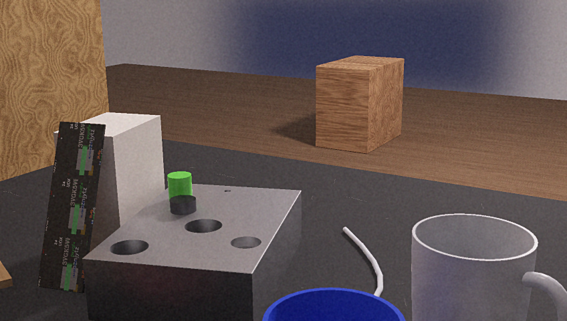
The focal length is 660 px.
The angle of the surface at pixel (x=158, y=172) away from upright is 0°.
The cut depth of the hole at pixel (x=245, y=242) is 0.9 centimeters.
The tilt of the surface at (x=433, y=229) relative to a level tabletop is 89°.
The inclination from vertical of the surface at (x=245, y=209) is 90°.
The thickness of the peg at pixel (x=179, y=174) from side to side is 2.3 centimeters.
